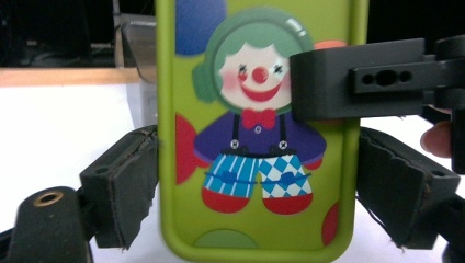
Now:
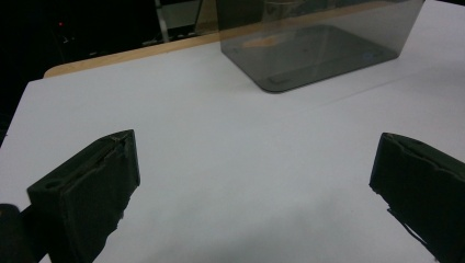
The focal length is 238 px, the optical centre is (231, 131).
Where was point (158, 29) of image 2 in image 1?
[113, 36]
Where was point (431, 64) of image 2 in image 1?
hidden
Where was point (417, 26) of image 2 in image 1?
hidden
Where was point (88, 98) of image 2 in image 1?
out of view
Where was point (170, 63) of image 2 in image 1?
[56, 102]
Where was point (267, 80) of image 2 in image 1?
hidden
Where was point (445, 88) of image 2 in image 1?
hidden
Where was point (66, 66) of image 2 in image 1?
out of view
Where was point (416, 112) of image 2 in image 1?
hidden
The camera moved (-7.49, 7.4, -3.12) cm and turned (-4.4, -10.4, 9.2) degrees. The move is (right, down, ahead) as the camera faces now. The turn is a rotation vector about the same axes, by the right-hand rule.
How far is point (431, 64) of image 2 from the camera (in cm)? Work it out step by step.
Same point in image 1: hidden, so can't triangulate
Depth by eye: about 31.7 cm
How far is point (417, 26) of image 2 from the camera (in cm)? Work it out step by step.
Same point in image 1: hidden, so can't triangulate
Depth by eye: about 41.8 cm
